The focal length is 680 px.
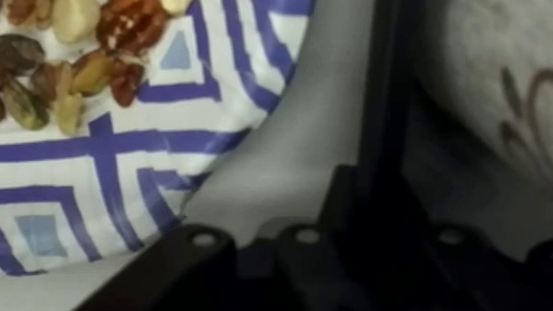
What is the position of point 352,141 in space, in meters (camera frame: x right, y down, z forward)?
(0.022, -0.004, 0.207)

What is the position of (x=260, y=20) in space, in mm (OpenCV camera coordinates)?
(-4, -31, 154)

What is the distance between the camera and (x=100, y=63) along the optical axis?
176mm

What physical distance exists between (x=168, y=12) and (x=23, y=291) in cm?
10.0

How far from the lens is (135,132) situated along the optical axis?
17.5cm

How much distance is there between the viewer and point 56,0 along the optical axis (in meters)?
0.168

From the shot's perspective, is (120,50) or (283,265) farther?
(120,50)

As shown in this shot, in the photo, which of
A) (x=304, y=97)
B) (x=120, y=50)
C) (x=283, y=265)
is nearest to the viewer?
(x=283, y=265)

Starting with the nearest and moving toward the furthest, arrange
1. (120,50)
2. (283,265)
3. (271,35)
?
(283,265), (271,35), (120,50)

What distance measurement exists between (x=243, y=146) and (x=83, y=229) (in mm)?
57

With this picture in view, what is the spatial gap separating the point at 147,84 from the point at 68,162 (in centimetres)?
3.0

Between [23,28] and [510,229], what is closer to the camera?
[23,28]

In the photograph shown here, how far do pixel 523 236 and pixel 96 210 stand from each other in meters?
0.129

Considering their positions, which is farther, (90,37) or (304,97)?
(304,97)

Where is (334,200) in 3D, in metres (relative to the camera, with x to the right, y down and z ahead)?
(0.012, 0.010, 0.149)

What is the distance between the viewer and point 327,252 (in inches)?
4.85

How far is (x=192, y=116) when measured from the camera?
0.166 meters

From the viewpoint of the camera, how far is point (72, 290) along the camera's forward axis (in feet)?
0.690

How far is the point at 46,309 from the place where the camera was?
21.2 cm

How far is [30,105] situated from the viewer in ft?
0.576

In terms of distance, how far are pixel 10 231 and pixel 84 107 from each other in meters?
0.040

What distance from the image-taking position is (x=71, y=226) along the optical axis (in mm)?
164
